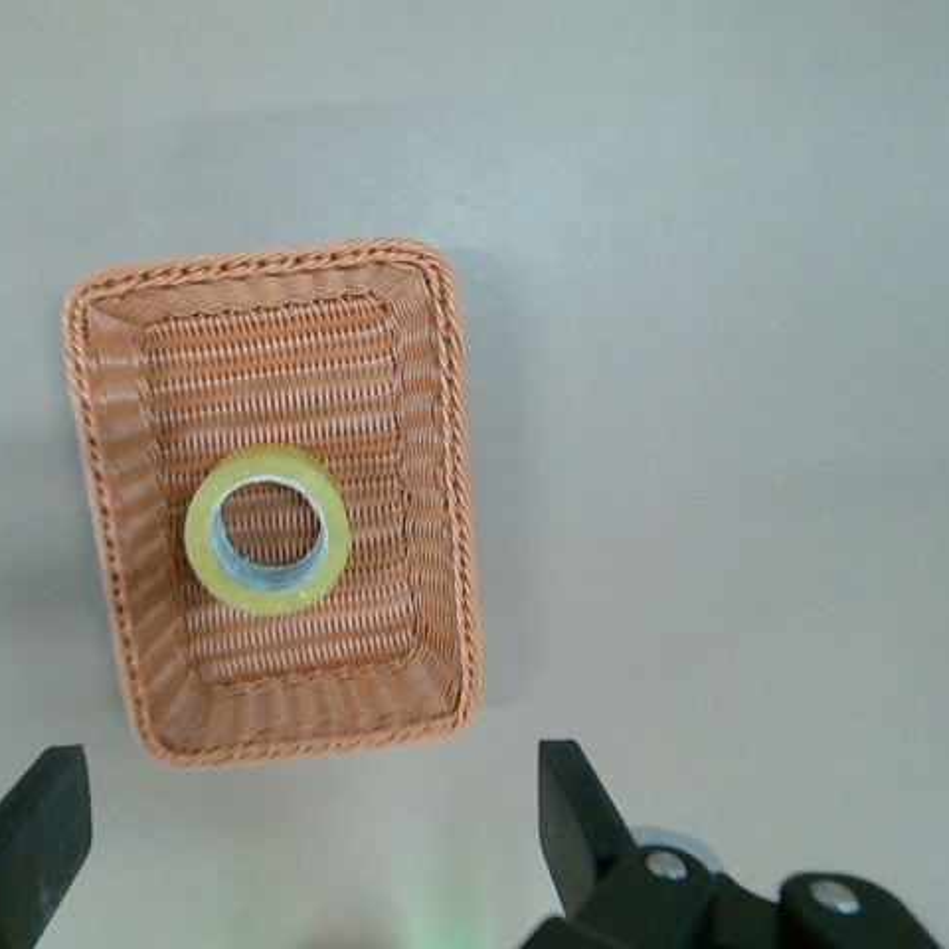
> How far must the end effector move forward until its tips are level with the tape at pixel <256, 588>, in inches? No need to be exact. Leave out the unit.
14
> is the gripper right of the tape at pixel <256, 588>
Yep.
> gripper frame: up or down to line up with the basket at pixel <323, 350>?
up
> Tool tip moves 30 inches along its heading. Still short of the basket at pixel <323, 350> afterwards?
Nope.
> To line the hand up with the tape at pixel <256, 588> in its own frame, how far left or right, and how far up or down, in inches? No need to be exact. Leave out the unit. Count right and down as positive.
(-2, 2)
